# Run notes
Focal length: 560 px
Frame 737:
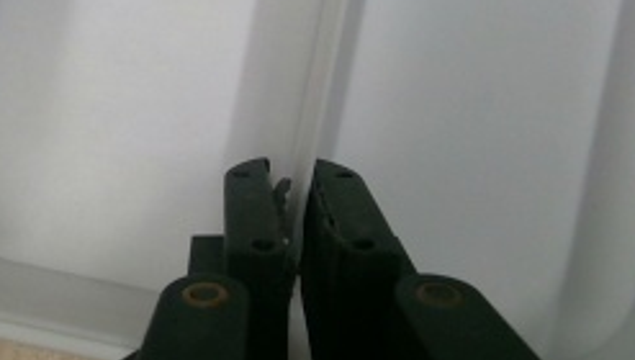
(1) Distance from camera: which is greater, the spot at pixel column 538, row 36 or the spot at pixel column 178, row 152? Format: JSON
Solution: {"result": "spot at pixel column 538, row 36"}
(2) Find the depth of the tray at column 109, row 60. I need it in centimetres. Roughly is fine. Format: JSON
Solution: {"result_cm": 11}
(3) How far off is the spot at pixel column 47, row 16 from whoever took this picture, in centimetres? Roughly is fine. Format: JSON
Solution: {"result_cm": 11}
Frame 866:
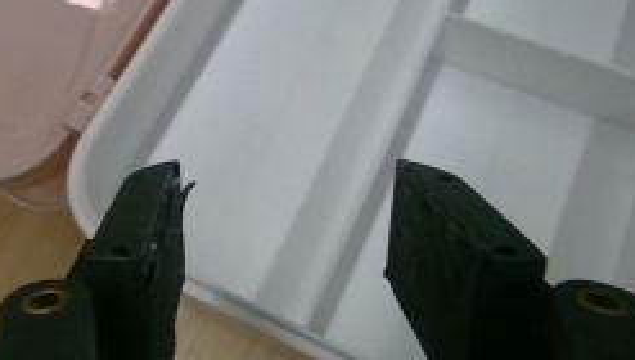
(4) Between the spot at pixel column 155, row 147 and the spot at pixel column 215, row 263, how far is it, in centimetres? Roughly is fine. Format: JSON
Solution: {"result_cm": 4}
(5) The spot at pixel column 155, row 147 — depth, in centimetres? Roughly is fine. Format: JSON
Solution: {"result_cm": 18}
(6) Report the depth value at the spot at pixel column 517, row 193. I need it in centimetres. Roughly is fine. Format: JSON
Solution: {"result_cm": 19}
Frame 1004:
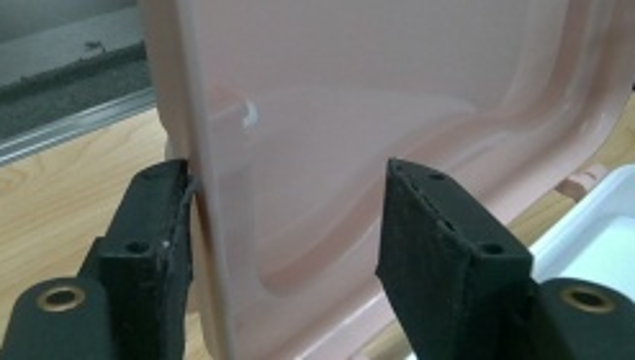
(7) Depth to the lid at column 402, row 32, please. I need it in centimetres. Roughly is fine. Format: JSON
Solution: {"result_cm": 18}
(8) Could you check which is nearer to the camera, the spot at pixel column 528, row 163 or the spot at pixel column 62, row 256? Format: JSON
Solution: {"result": "spot at pixel column 528, row 163"}
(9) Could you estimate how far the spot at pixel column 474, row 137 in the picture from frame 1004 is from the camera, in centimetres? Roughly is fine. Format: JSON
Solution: {"result_cm": 23}
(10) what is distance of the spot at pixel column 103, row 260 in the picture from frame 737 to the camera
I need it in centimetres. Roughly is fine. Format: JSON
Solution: {"result_cm": 10}
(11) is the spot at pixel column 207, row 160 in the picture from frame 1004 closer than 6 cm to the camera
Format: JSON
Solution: {"result": false}
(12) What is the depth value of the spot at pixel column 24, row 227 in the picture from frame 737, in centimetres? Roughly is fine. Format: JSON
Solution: {"result_cm": 11}
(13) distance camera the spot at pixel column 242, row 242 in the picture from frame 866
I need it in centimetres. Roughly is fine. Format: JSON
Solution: {"result_cm": 17}
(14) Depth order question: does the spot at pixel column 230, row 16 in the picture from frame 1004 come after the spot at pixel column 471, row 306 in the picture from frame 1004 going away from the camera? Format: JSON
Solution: {"result": true}
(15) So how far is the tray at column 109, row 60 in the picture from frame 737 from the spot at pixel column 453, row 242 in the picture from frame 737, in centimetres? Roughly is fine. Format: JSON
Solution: {"result_cm": 8}
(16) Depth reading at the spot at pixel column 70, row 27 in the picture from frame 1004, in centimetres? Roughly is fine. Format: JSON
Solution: {"result_cm": 155}
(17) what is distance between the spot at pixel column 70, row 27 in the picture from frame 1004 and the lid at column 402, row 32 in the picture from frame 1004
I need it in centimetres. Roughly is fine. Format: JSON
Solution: {"result_cm": 161}
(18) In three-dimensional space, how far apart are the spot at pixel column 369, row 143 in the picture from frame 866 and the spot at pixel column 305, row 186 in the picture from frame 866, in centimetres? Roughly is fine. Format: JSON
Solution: {"result_cm": 3}
